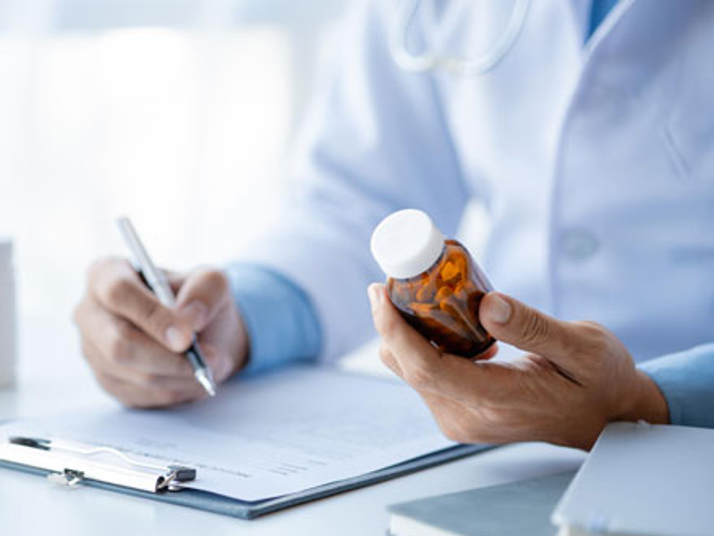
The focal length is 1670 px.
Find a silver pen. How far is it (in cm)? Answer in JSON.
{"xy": [164, 298], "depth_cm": 108.1}
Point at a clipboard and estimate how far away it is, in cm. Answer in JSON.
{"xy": [199, 494], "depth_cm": 89.3}
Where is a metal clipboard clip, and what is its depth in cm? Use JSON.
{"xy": [91, 463], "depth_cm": 91.9}
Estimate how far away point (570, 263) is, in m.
1.134
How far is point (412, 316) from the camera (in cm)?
85.8
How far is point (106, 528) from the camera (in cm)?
86.4
